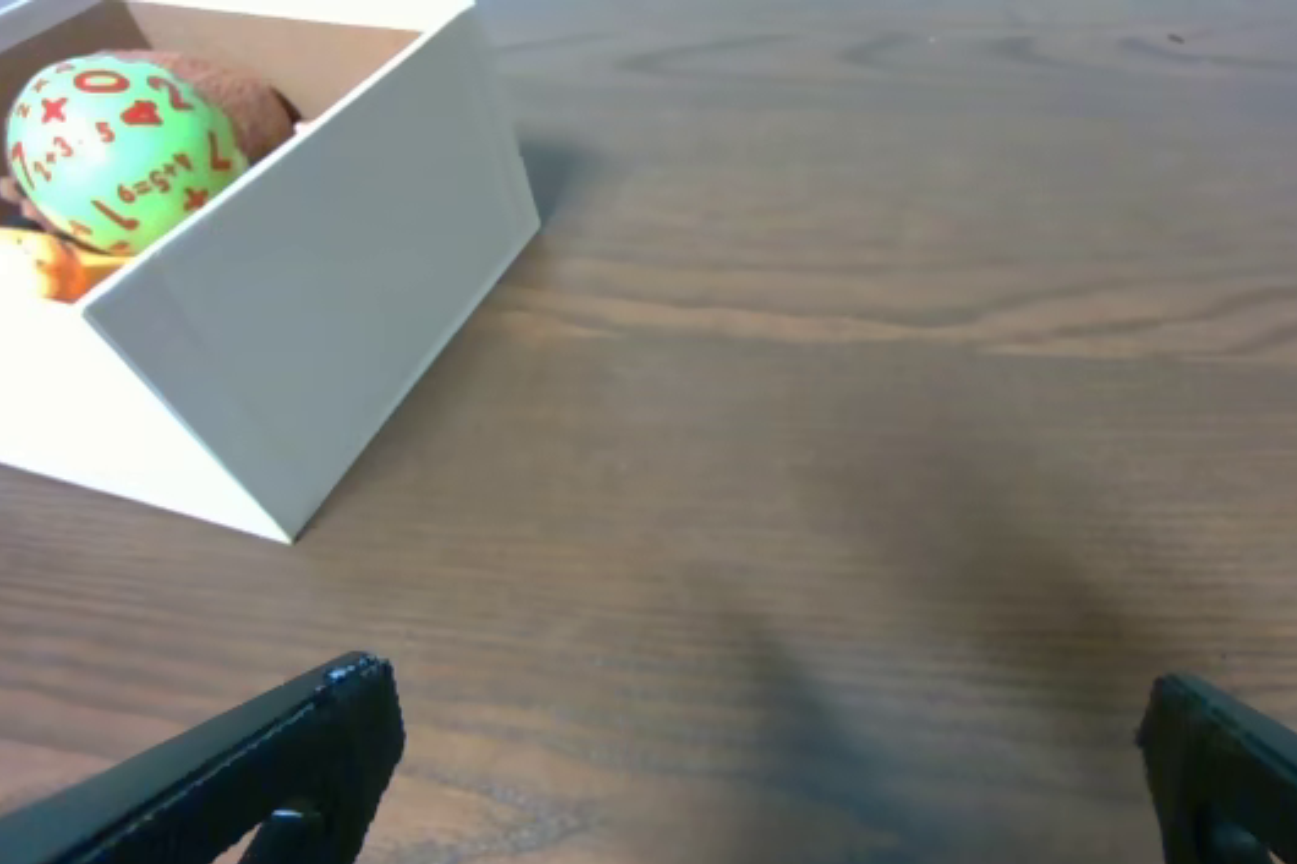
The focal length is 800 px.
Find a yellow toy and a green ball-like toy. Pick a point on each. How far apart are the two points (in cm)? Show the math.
Yellow toy: at (40, 268), depth ≈ 23.5 cm
Green ball-like toy: at (121, 145), depth ≈ 25.0 cm
Difference in the image plane ≈ 4.4 cm
Depth difference = 25.0 - 23.5 = 1.5 cm
Straight-line distance = sqrt(difference in the image plane^2 + depth difference^2) = sqrt(4.4^2 + 1.5^2) = 4.6 cm
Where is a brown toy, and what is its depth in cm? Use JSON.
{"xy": [236, 86], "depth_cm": 32.6}
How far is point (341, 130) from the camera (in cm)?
24.6
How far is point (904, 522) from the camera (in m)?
0.259
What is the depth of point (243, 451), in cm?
23.7
